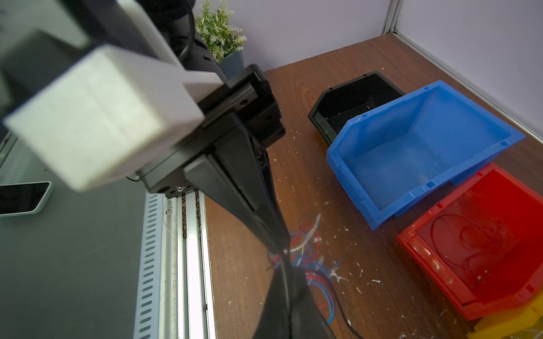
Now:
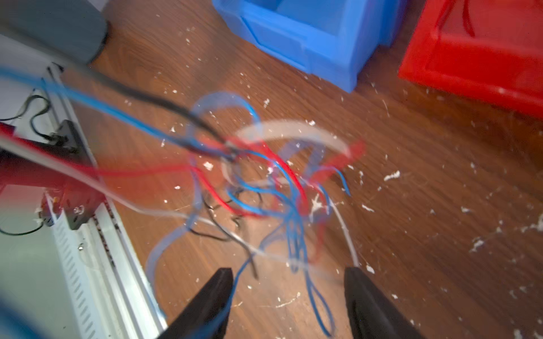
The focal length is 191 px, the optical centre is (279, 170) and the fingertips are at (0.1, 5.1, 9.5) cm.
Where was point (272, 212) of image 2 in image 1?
[307, 263]
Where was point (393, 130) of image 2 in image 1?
[384, 259]
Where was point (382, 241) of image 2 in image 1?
[360, 311]
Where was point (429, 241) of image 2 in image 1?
[382, 323]
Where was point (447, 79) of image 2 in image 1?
[414, 254]
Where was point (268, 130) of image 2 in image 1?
[322, 217]
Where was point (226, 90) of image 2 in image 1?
[307, 181]
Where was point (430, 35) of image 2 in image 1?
[412, 233]
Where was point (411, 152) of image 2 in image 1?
[388, 274]
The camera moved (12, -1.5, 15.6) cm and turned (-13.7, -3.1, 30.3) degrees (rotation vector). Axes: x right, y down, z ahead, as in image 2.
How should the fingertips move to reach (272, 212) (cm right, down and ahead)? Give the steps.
In image 1: (307, 263)
Lens distortion: small
With the camera's turn undone = (307, 263) rotated by (13.7, 3.1, -30.3) degrees = (344, 187)
Disparity in x = 344 - 272 = 72 px
Pixels from centre = 344 - 279 = 65 px
Depth = (focal length * move right - pixels from centre * move ahead) / disparity = (191 * 12 - 65 * 15.6) / 72 = (2292 - 1014) / 72 = 1278 / 72 = 17.8 cm
Right of the camera ~ -0.7 cm
Down from the camera ~ 3.7 cm
Offset = (right, down, depth) - fingertips = (-0.7, 3.7, 17.8) - (0.1, 5.1, 9.5) = (-0.8, -1.4, 8.3) cm
Between the fingers? no
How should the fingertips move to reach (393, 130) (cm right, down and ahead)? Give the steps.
In image 1: (384, 259)
Lens distortion: small, but non-square pixels can throw off triangulation
Estimated depth ~ 16.4 cm
Right of the camera ~ 9.8 cm
Down from the camera ~ -3.2 cm
Offset = (right, down, depth) - fingertips = (9.8, -3.2, 16.4) - (0.1, 5.1, 9.5) = (9.7, -8.3, 6.9) cm
Between the fingers? no
